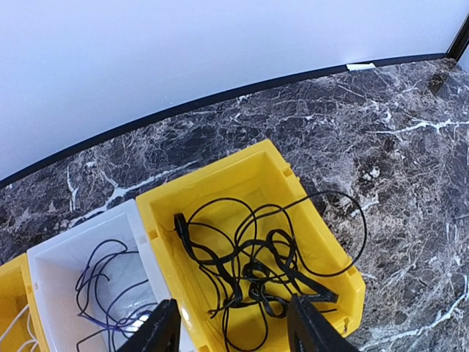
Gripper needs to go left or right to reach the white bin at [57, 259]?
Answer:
Left.
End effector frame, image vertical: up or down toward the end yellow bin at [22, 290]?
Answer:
Down.
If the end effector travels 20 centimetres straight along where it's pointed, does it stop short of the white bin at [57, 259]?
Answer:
No.
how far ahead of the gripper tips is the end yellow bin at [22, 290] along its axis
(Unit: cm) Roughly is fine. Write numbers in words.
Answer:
Six centimetres.
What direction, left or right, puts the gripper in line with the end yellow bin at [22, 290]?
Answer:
Left.
